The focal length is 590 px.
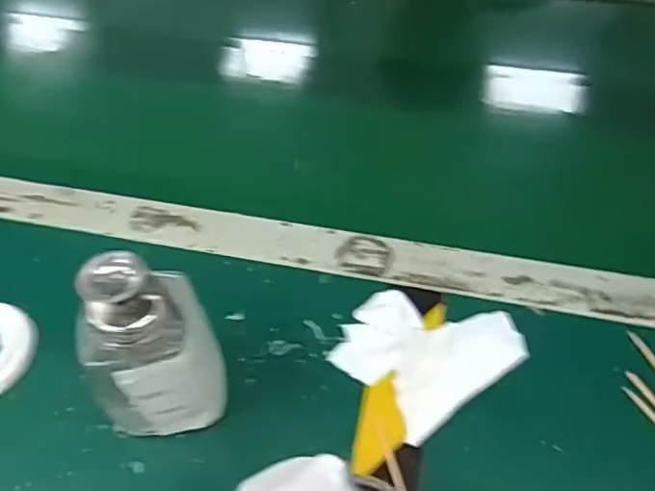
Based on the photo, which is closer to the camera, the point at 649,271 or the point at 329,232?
the point at 329,232

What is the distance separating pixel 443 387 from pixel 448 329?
0.043 m

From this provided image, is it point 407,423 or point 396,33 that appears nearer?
point 407,423

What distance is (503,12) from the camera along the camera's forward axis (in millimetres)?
1073

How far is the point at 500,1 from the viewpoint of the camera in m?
1.066

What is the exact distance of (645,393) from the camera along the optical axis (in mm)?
350

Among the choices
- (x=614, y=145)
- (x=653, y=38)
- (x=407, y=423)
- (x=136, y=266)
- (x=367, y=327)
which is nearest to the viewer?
(x=136, y=266)

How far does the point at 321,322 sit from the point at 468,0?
90.6cm

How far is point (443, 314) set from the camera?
0.391 metres

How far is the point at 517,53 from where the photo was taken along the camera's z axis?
1087mm

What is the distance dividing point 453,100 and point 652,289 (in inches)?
34.46

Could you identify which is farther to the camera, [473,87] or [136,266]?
[473,87]

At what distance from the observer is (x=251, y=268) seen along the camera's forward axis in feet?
1.383

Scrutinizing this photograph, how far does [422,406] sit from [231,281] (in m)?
0.156

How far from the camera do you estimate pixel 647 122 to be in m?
0.780

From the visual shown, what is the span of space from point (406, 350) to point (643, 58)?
62.7cm

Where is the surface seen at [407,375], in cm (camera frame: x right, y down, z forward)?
(4.9, 7.9, 35.7)

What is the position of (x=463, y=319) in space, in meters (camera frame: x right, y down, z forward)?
(0.090, 0.048, 0.387)

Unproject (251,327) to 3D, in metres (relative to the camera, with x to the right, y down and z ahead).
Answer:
(-0.050, 0.054, 0.387)

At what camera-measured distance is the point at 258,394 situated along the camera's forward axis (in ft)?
1.173

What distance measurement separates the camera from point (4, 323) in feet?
1.264

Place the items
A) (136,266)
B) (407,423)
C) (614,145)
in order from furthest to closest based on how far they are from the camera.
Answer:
1. (614,145)
2. (407,423)
3. (136,266)

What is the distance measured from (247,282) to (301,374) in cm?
8.1
